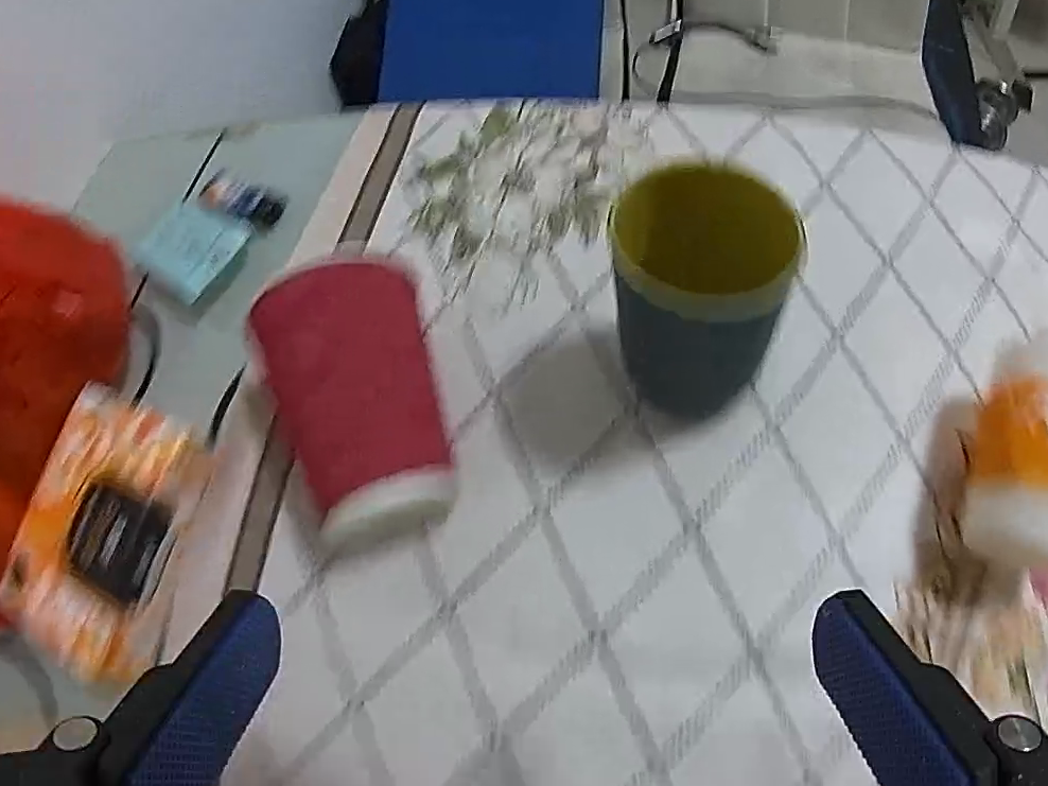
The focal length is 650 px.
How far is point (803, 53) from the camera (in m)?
0.819
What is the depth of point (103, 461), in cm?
26.8
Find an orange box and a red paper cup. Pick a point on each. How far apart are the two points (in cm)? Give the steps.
Orange box: at (110, 520), depth ≈ 25.5 cm
Red paper cup: at (354, 387), depth ≈ 25.2 cm
Difference across the image ≈ 14.3 cm
Depth difference = 25.5 - 25.2 = 0.3 cm
Straight-line distance = √(difference across the image² + depth difference²) = √(14.3² + 0.3²) = 14.3 cm
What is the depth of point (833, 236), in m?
0.329
